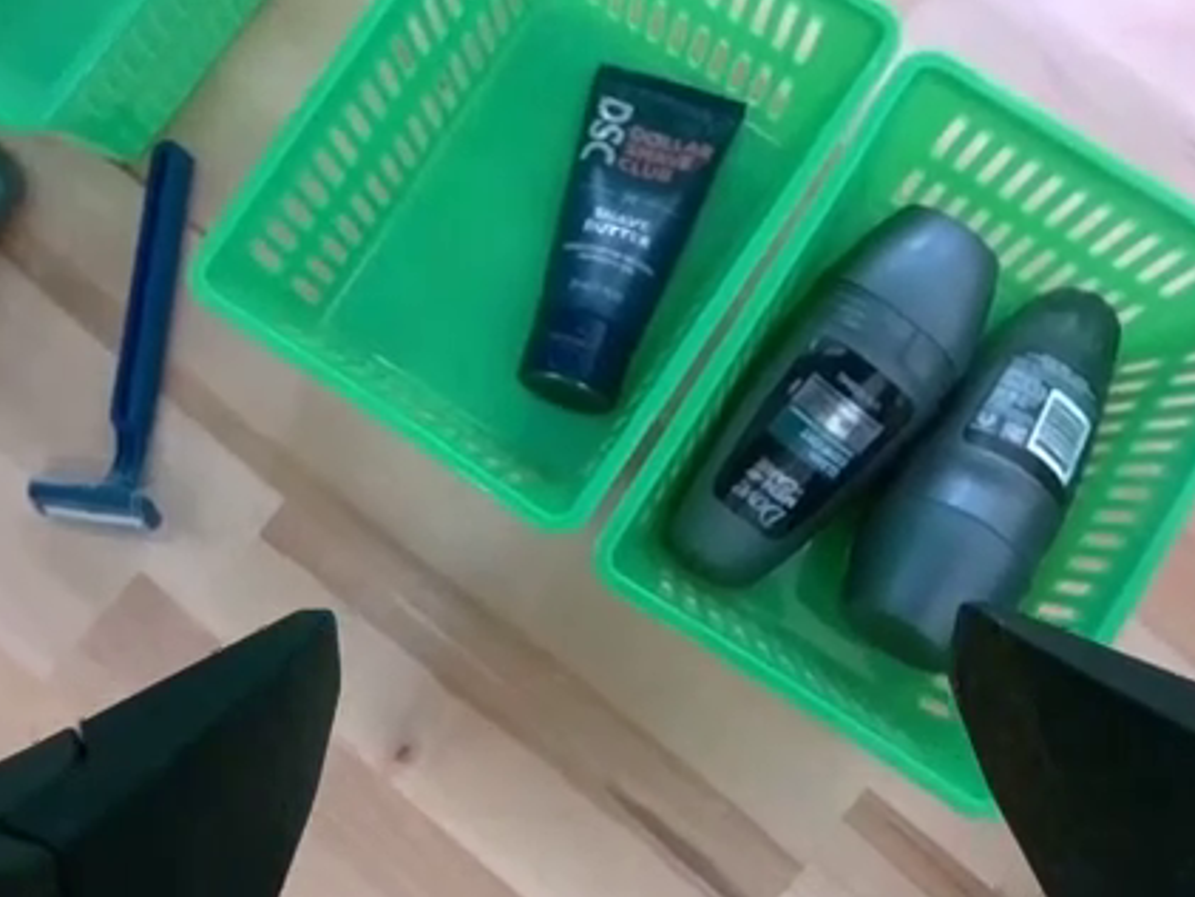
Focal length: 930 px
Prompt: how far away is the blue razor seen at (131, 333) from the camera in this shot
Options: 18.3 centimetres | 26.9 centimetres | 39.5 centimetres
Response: 26.9 centimetres

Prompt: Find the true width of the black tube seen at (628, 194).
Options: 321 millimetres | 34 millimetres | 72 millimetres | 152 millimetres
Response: 34 millimetres

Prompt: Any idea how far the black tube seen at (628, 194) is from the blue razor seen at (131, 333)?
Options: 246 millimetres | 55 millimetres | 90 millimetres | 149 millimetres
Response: 149 millimetres

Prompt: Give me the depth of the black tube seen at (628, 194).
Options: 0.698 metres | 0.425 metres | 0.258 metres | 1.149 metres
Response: 0.258 metres

